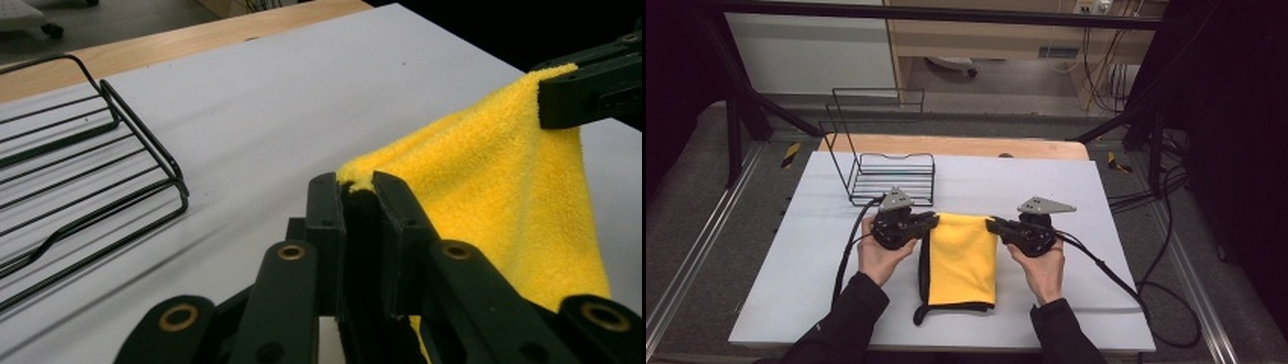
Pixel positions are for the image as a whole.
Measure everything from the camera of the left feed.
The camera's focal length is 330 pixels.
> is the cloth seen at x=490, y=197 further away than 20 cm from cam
No.
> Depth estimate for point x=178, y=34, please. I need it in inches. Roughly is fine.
Roughly 16 in.
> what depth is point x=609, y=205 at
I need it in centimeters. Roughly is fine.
The camera is 29 cm from point x=609, y=205.
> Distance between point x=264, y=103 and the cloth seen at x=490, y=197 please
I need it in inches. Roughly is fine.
9 in
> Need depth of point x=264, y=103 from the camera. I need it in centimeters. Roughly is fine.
It's roughly 32 cm from the lens.
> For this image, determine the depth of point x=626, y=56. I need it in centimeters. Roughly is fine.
Roughly 14 cm.
